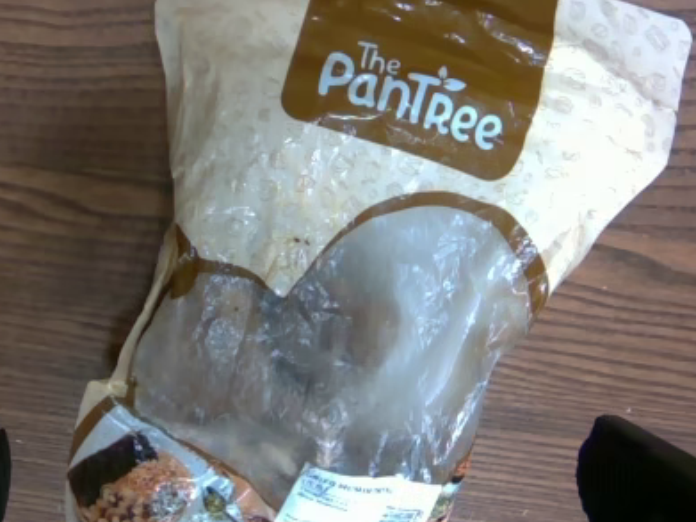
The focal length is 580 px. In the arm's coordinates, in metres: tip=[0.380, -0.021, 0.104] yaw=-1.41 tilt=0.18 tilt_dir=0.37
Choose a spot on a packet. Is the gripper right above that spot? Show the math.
Packet: at (424, 97)
Spot straight below the gripper: (284, 287)
Error right in the picture ≈ 0.038 m
Error up in the picture ≈ 0.055 m
Picture right, in the arm's axes = (cos(yaw), sin(yaw)) = (cos(-1.41), sin(-1.41)) = (0.160, -0.987)
Picture up, in the arm's axes = (-sin(yaw), cos(yaw)) = (0.987, 0.160)
Move = error right × picture right + error up × picture up = 0.038 × (0.160, -0.987) + 0.055 × (0.987, 0.160) = (0.060, -0.029) m
New position = tip + move = (0.380, -0.021) + (0.060, -0.029) = (0.440, -0.050) m
Distance to move = √(0.060² + (-0.029)²) = 0.067 m
Lined up (within 0.02 m)? 0.067 ≥ 0.02, so no
